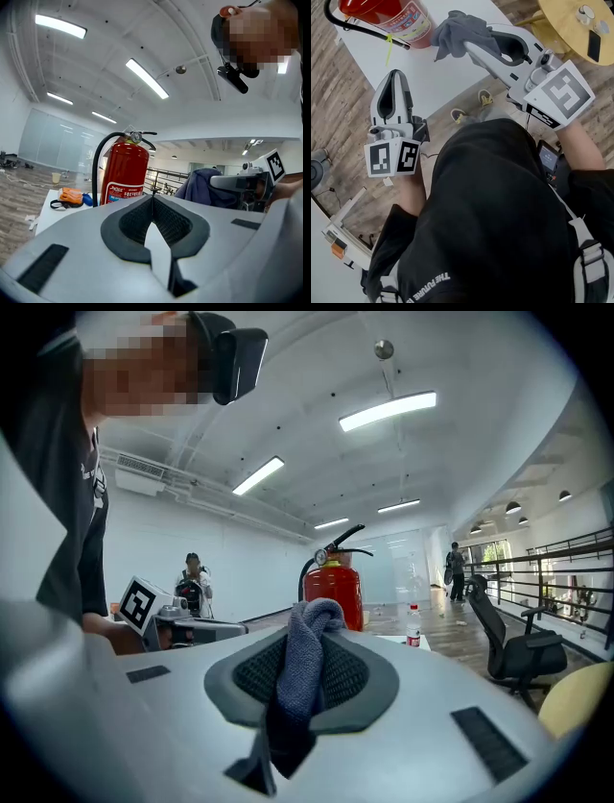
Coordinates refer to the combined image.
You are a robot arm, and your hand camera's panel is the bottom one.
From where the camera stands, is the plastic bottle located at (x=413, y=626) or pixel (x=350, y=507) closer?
That would be the plastic bottle located at (x=413, y=626).

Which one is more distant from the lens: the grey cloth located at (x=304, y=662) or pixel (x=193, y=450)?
Pixel (x=193, y=450) is further.

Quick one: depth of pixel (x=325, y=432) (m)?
Its depth is about 2.268 meters.

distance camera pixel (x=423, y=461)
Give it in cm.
Somewhere near 263.9 centimeters.

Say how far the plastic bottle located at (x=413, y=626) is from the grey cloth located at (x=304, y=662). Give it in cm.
~68.2 centimeters

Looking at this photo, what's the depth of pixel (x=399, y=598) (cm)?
Maybe 411.0 centimeters.

